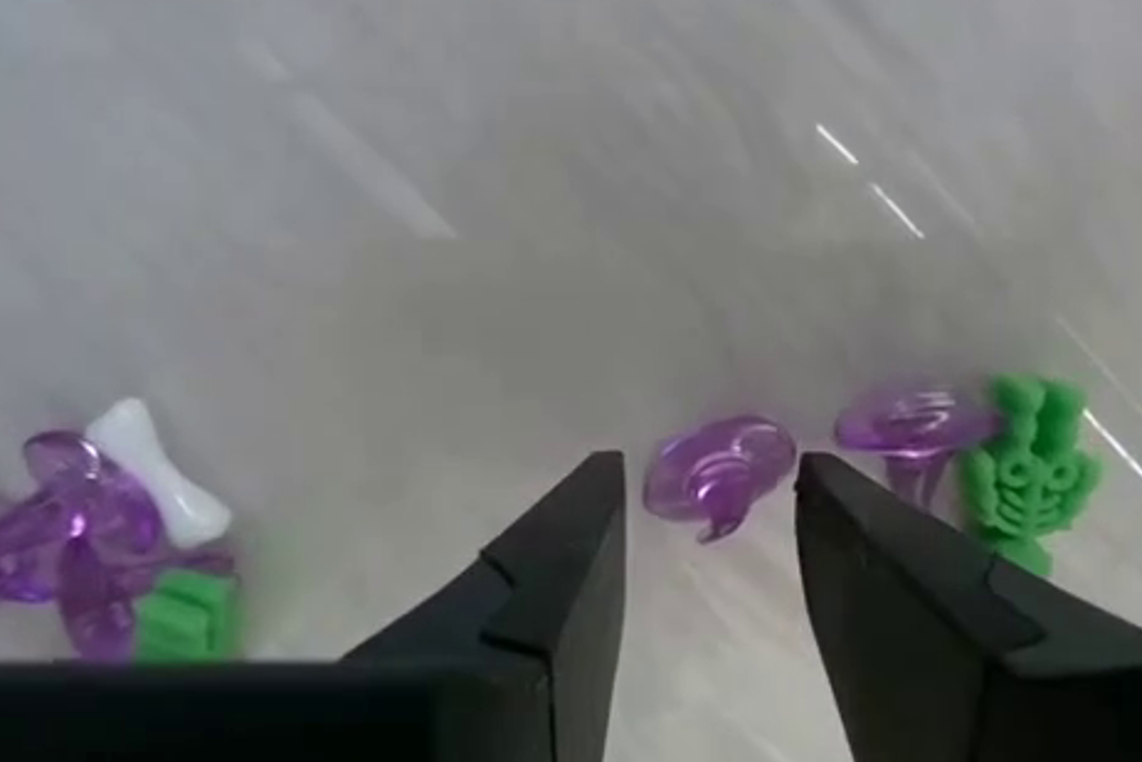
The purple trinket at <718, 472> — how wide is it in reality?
I'd put it at 0.6 inches.
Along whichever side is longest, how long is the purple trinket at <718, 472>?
I'd say 0.9 inches.
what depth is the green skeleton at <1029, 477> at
The camera is 4.4 inches from the green skeleton at <1029, 477>.
